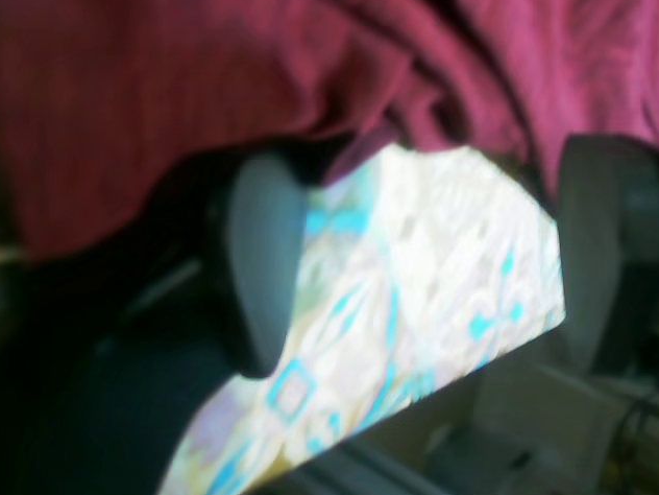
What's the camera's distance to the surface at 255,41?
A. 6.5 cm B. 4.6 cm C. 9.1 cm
C
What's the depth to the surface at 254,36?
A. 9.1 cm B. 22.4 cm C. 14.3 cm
A
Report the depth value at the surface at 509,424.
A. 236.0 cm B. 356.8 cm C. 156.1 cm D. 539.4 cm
A
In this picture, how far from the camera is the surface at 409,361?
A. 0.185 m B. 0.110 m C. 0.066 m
A
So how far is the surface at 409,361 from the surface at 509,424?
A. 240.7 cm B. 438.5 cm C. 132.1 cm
A
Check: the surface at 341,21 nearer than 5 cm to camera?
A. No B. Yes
A
